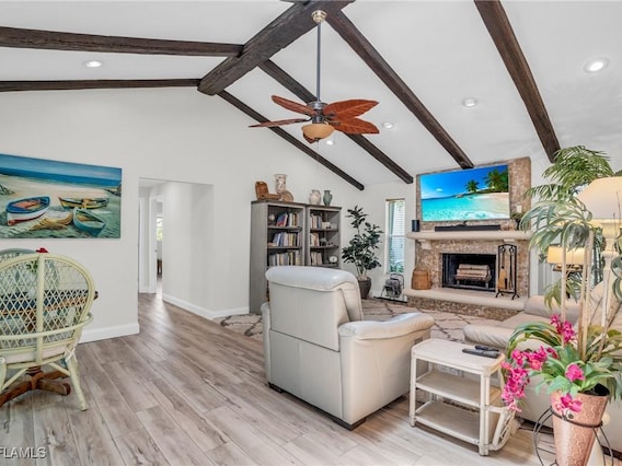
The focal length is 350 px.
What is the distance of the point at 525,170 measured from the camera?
526 cm

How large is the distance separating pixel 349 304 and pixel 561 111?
381cm

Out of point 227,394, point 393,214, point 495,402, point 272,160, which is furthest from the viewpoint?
point 393,214

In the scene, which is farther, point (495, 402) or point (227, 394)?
point (227, 394)

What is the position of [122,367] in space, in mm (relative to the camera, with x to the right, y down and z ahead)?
(-1785, 1271, 3382)

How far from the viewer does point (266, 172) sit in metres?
5.95

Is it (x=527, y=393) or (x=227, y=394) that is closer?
(x=527, y=393)

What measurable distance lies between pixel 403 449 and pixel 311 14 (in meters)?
3.48

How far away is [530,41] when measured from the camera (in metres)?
3.32

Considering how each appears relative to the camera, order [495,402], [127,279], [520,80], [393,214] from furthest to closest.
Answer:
[393,214], [127,279], [520,80], [495,402]

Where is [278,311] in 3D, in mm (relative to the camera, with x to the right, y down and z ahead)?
(-247, 607, 2733)

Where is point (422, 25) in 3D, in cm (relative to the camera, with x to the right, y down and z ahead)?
(109, -202, 339)

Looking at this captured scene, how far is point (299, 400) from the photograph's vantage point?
2.70m

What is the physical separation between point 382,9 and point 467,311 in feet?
14.8

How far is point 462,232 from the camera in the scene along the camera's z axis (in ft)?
18.6

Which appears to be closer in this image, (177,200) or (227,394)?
(227,394)

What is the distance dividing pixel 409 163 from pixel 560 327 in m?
4.91

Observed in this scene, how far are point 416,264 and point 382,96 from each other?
3.33 metres

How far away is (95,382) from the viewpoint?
3027mm

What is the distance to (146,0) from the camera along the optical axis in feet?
8.60

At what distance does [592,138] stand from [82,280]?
5873 mm

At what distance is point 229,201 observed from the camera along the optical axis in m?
5.46

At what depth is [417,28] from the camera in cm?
344
